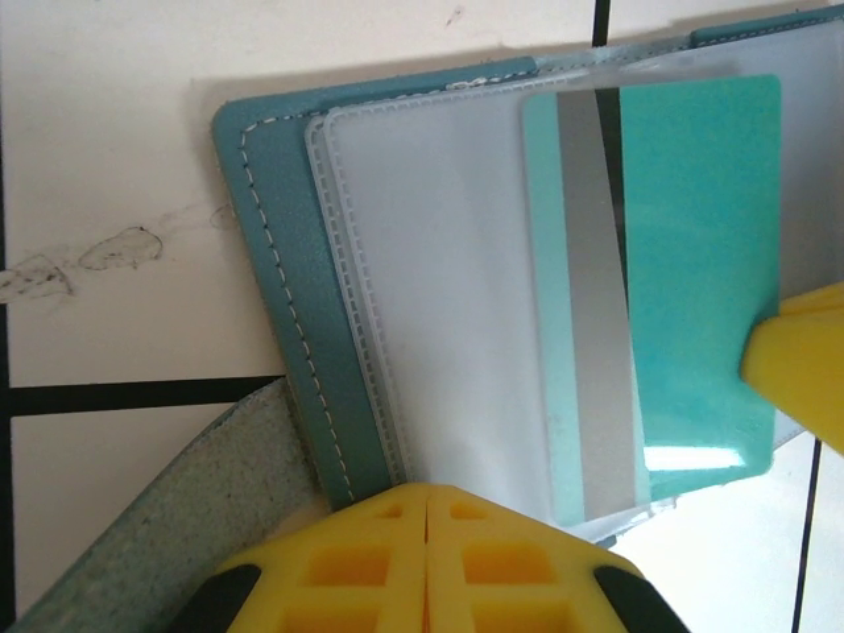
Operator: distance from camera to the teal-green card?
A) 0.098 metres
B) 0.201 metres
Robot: A
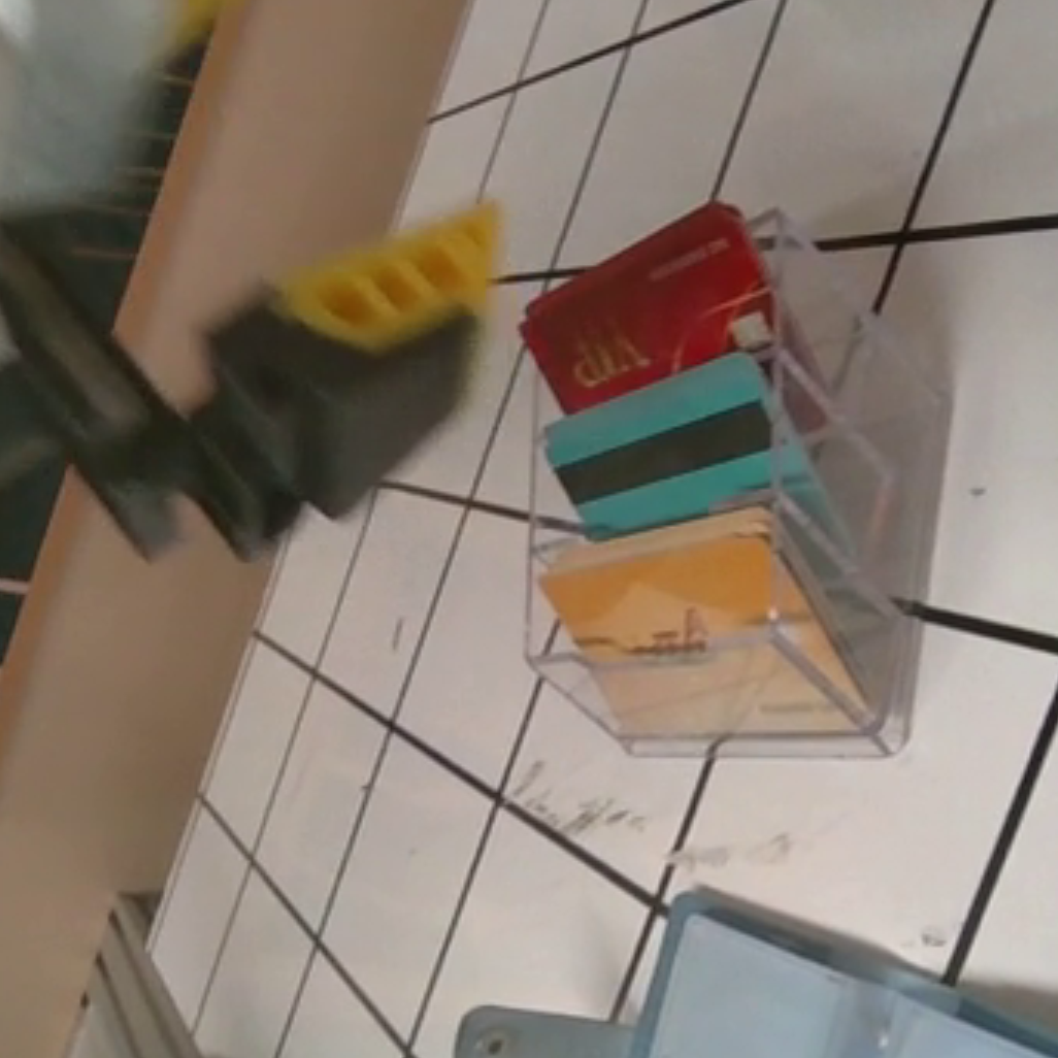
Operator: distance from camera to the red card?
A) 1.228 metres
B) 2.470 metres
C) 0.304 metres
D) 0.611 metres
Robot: C
